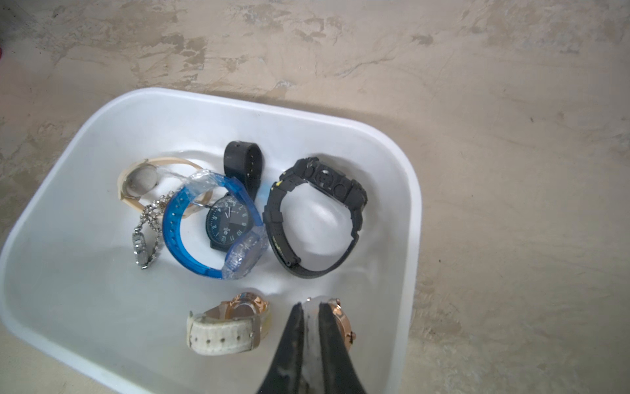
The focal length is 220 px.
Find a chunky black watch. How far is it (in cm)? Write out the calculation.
Position in the image: (311, 171)
Opposite edges: (283, 266), (339, 171)
Span in pixels = sqrt((339 - 283)**2 + (266 - 171)**2) = 110 px
Real span ~ 7.7 cm
Distance from the camera = focal length * real span / span in pixels = 220 * 7.7 / 110 = 15.4 cm
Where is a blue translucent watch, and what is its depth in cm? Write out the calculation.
Position in the image: (250, 245)
Opposite edges: (173, 196), (259, 257)
Span in pixels = sqrt((259 - 173)**2 + (257 - 196)**2) = 105 px
Real span ~ 7.9 cm
Distance from the camera = focal length * real span / span in pixels = 220 * 7.9 / 105 = 16.6 cm
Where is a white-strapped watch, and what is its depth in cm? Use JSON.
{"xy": [228, 330], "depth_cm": 11.7}
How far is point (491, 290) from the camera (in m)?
0.163
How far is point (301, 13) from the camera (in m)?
0.290
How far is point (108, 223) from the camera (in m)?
0.193
